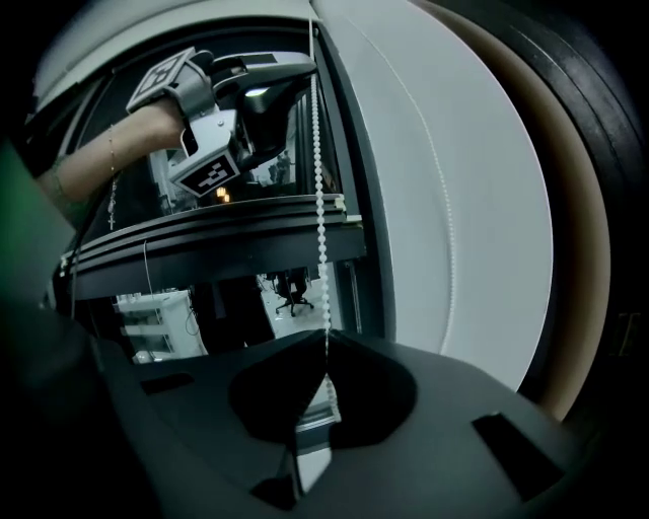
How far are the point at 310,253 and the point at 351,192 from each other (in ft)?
0.477

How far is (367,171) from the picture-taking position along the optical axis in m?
0.269

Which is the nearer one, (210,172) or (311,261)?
(210,172)

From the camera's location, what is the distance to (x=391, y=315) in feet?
0.938

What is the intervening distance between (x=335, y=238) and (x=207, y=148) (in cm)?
24.1

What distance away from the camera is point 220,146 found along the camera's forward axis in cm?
9.2

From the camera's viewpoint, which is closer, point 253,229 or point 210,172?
point 210,172

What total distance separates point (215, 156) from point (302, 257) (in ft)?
0.677

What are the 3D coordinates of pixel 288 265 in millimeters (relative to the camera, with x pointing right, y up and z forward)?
(-67, -15, 271)

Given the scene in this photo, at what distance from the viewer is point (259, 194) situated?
262 millimetres

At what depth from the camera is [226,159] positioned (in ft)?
0.351

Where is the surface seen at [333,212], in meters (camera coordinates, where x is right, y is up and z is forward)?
(0.014, 0.084, 0.281)

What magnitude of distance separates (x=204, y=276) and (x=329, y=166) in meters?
0.323

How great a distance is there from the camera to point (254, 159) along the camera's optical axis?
0.473ft

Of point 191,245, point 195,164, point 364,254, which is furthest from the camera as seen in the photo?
point 364,254

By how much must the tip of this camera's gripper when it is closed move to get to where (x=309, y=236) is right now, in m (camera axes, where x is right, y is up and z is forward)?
(-0.022, 0.091, 0.174)

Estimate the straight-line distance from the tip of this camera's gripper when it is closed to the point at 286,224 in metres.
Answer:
0.194

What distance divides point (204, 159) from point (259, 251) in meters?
0.179

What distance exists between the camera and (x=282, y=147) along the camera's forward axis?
15.3cm

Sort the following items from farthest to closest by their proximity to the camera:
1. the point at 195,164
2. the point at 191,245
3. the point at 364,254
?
the point at 364,254
the point at 191,245
the point at 195,164

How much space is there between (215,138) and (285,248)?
0.650 ft

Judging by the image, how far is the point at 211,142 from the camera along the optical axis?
0.088m

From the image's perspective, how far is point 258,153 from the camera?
0.468 feet

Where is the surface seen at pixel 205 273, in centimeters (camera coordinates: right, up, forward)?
(-21.2, -2.9, 22.9)

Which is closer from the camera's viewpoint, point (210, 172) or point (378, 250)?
point (210, 172)

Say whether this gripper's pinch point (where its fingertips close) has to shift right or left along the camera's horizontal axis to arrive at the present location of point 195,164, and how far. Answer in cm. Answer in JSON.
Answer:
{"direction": "left", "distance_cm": 9.8}
